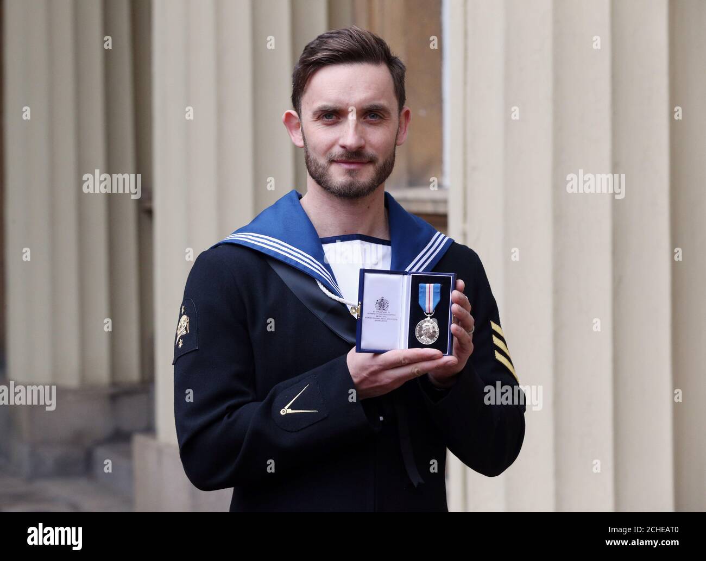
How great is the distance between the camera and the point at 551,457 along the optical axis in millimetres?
3867

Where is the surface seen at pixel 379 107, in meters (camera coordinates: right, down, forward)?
(0.06, -0.38, 2.05)

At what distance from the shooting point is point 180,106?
18.1 ft

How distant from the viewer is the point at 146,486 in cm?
587

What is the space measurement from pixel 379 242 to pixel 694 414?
2315 millimetres

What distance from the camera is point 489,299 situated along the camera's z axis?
2291 mm

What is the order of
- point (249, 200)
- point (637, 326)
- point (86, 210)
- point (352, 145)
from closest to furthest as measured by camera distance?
point (352, 145)
point (637, 326)
point (249, 200)
point (86, 210)

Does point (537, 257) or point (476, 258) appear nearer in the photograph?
point (476, 258)

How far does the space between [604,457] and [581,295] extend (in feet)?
2.21

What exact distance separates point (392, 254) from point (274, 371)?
380 mm

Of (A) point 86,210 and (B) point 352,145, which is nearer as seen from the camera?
(B) point 352,145

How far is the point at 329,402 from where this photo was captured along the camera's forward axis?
1935mm

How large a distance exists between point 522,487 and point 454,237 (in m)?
1.20

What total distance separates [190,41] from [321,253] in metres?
3.70

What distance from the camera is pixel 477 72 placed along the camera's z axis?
4203 mm

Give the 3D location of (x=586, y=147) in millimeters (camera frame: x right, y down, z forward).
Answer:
(979, -558, 3889)

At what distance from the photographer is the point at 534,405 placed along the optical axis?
3.92 m

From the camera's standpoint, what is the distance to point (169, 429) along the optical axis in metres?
5.71

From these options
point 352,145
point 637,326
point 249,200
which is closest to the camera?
point 352,145

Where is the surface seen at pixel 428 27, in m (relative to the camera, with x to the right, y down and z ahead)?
(0.58, -1.94, 7.09)

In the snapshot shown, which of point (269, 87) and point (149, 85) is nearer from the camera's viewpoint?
point (269, 87)

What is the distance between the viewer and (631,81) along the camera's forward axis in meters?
3.87

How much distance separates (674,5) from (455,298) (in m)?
2.60
